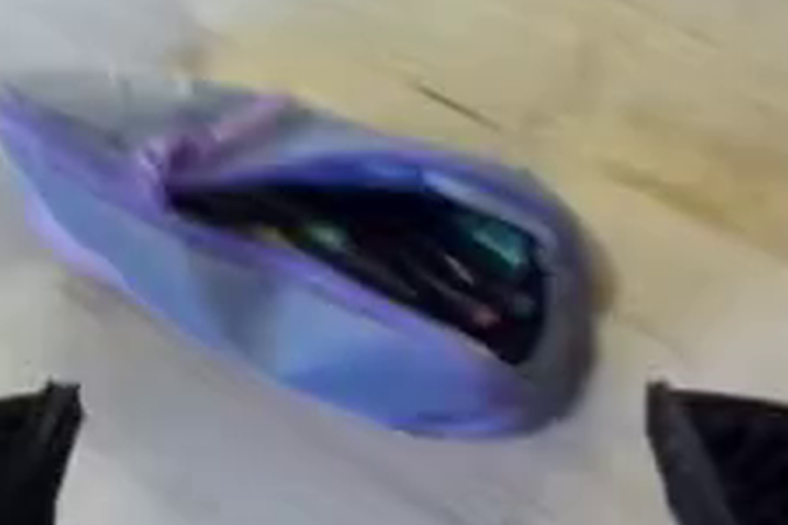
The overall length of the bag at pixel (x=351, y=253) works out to 21 cm.
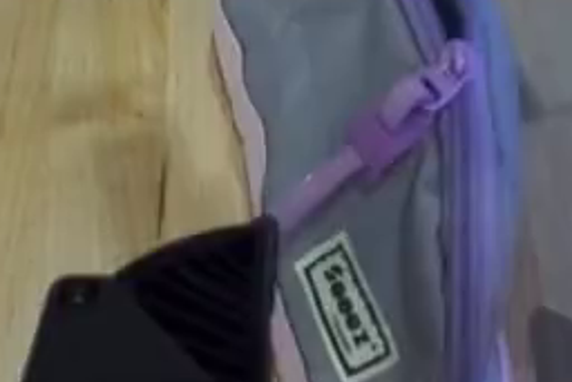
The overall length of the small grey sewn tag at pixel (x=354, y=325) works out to 4 cm.
